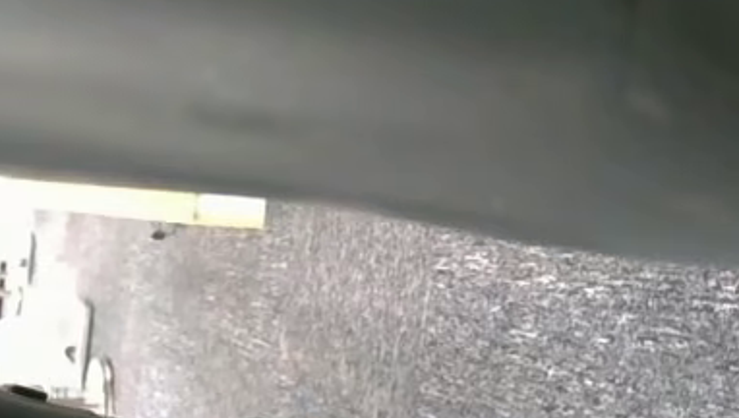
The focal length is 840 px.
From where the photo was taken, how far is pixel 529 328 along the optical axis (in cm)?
103.1

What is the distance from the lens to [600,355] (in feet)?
2.993

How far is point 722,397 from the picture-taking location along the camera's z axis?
75.9 cm

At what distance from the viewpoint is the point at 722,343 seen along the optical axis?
76.9cm

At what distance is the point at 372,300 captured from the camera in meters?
1.419
